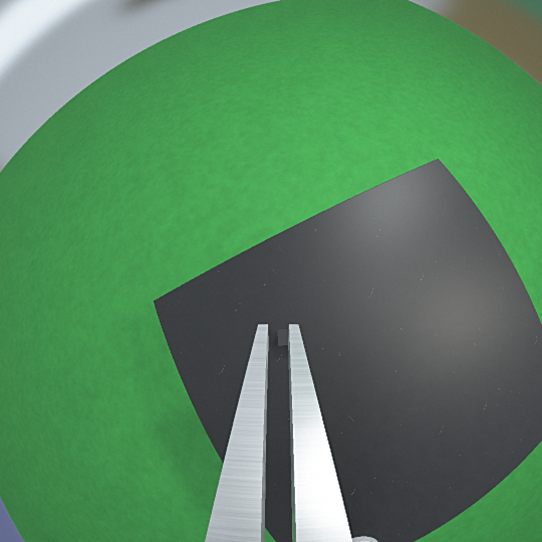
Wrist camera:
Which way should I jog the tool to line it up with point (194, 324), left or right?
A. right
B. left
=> B
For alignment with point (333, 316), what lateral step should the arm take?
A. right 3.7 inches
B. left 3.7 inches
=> A
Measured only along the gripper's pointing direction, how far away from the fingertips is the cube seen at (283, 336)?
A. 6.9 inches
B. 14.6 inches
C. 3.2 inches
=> A
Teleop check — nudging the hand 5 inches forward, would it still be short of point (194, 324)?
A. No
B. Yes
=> B
